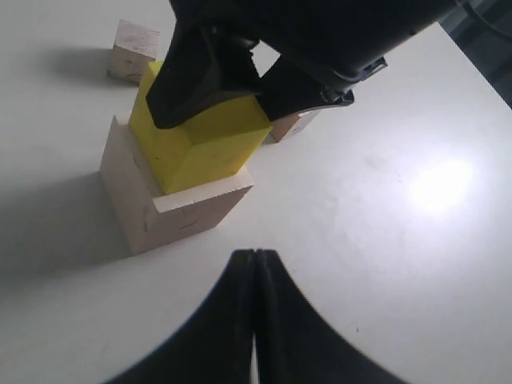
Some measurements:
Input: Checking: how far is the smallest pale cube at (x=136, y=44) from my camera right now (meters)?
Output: About 0.367 meters
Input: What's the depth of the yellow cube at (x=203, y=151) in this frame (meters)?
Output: About 0.224 meters
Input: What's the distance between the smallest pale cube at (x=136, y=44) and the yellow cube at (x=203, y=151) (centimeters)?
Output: About 19.6 centimeters
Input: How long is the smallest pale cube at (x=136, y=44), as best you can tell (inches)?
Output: About 2.1 inches
